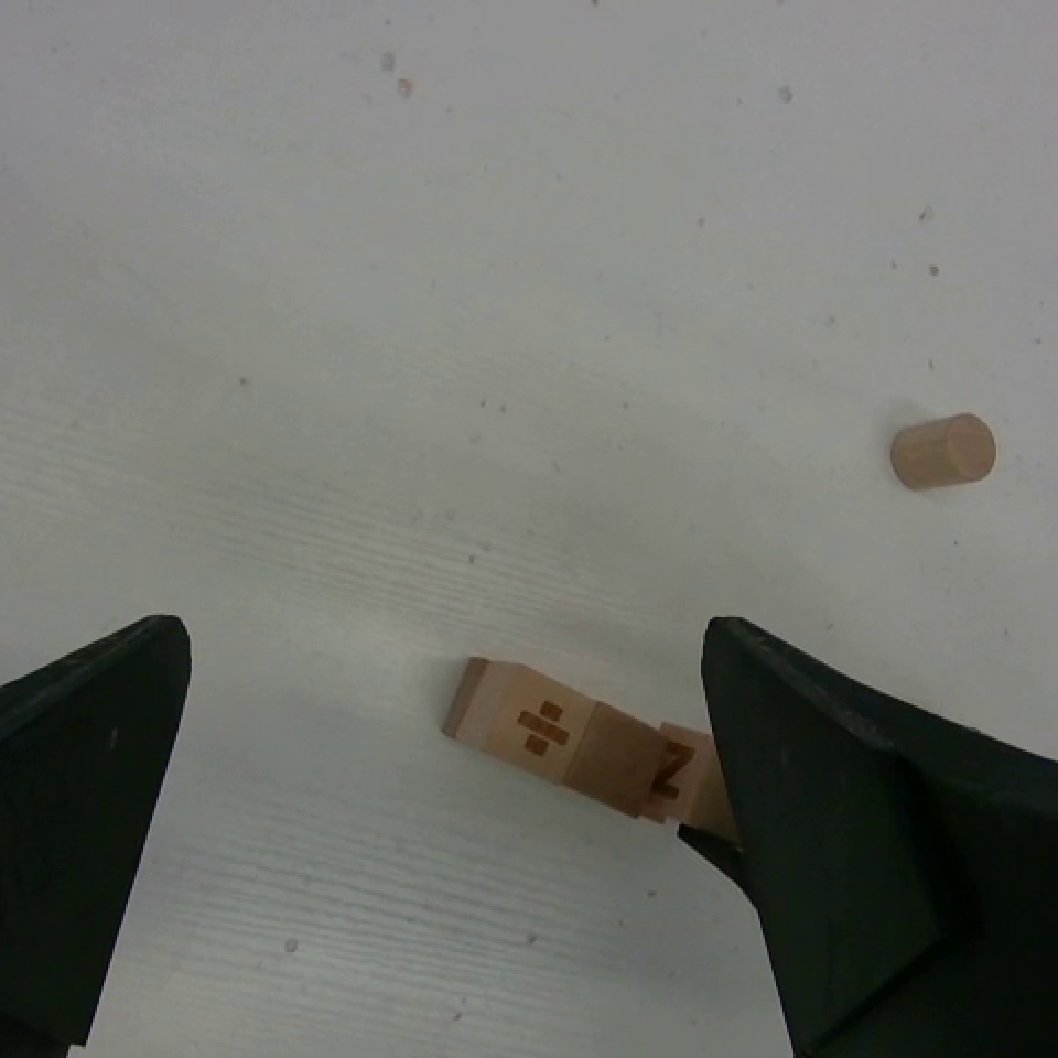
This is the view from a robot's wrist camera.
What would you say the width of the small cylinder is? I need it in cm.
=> ~2.8 centimetres
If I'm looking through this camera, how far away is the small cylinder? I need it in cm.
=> ~36.4 centimetres
